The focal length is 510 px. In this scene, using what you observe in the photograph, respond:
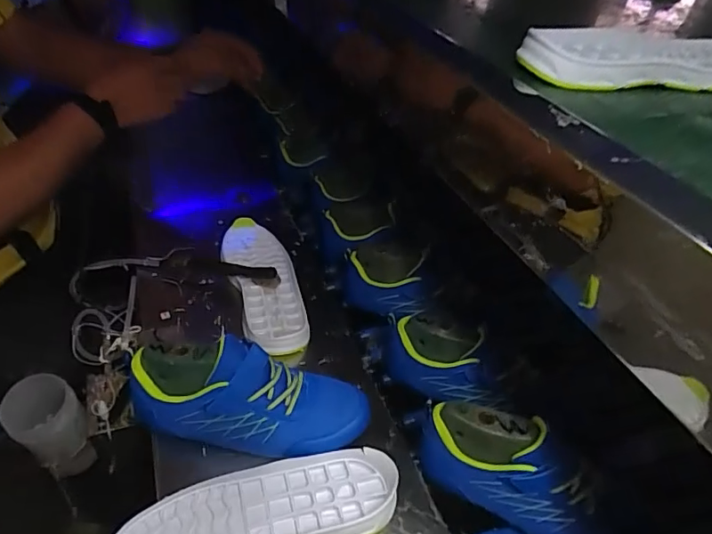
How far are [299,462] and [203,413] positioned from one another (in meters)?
0.102

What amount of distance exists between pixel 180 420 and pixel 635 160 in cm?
42.5

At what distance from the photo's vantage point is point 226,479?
0.462 m

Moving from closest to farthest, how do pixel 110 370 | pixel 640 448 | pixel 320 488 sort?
pixel 320 488 → pixel 640 448 → pixel 110 370

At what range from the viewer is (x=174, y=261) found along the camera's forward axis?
68.7cm

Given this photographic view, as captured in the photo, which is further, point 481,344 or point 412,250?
point 412,250

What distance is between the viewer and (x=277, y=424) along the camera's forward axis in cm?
48.2

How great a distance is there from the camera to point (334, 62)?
3.316 feet

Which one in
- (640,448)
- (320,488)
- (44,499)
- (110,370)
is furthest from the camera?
(44,499)

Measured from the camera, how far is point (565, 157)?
318mm

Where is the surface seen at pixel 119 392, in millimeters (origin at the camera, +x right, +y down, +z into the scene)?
(-280, 148, 587)

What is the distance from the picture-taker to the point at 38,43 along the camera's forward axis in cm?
72.2

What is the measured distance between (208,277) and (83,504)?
346 mm

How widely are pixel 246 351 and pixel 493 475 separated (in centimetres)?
26.1

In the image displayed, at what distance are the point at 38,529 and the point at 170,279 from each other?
65.2 centimetres

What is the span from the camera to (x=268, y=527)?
43.6 centimetres

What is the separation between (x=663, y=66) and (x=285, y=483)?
48.8 centimetres

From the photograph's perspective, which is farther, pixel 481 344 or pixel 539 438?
pixel 481 344

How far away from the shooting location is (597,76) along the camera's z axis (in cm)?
42.3

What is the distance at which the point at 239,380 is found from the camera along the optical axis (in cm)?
46.5

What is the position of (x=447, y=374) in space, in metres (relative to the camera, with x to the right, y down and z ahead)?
(0.101, 0.120, 0.582)

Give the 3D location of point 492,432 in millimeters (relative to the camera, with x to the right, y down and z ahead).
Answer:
(127, 155, 490)

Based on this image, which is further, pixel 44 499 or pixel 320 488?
pixel 44 499
